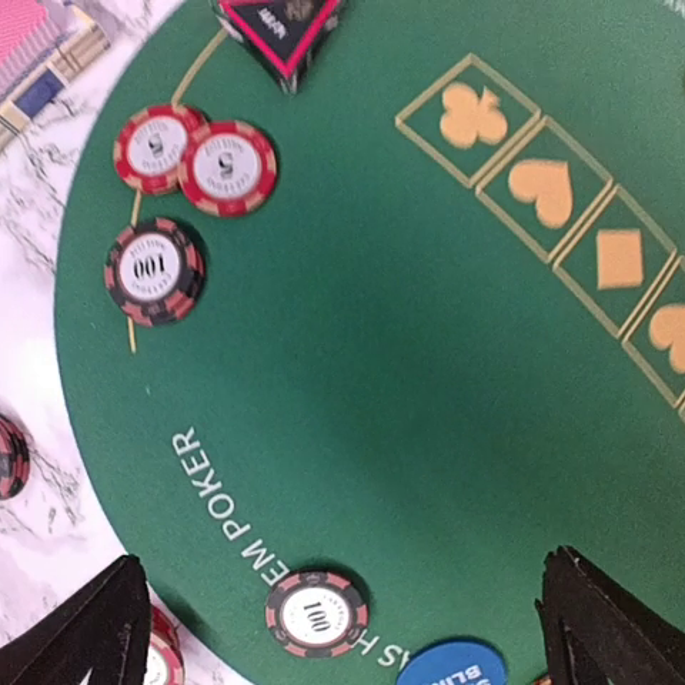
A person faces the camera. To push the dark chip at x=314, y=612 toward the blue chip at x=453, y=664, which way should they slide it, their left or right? Left.
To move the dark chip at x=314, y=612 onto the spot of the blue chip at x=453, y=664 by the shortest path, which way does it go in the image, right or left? Right.
